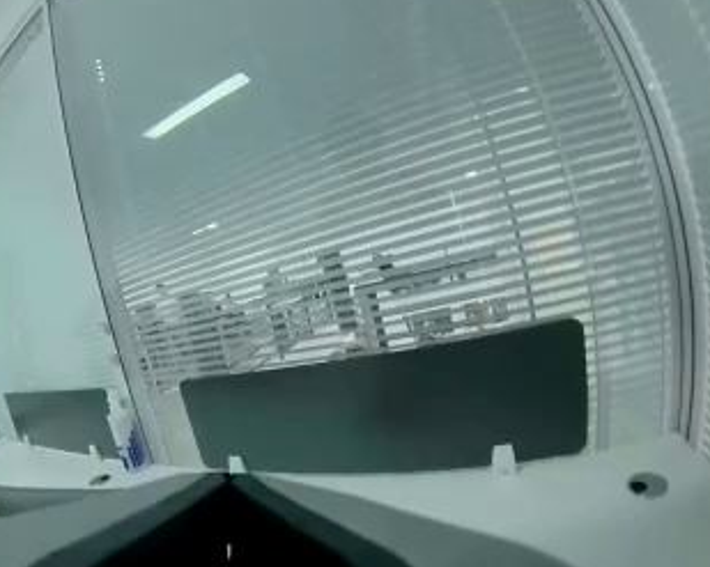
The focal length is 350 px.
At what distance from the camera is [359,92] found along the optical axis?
0.61m

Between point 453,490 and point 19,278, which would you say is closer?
point 453,490

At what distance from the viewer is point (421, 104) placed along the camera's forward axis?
592 millimetres

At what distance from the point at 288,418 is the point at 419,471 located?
0.862ft

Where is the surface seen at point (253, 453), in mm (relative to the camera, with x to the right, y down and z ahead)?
(-197, 365, 669)

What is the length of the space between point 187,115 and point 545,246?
73.8 centimetres

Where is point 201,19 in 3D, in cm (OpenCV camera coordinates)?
(-29.9, -61.1, 62.6)

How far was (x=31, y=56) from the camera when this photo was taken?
2.311ft

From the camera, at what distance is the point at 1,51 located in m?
0.70

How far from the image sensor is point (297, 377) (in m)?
0.62

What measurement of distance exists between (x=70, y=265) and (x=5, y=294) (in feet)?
1.54

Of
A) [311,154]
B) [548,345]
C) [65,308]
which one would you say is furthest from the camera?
[65,308]

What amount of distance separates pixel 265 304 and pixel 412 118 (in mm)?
439

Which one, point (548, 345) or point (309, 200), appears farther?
point (309, 200)

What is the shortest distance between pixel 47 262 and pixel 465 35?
119.1 cm

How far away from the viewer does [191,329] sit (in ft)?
2.32

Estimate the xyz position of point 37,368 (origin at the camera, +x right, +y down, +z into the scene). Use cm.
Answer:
(-104.3, 29.4, 81.8)

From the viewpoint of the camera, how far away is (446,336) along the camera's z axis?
0.62 meters

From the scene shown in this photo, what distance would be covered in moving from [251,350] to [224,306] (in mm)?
110

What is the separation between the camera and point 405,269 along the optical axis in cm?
62.9

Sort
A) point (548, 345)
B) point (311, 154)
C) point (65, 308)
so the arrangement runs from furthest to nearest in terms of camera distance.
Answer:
1. point (65, 308)
2. point (311, 154)
3. point (548, 345)

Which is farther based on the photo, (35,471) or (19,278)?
(19,278)

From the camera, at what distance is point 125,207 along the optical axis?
712 millimetres
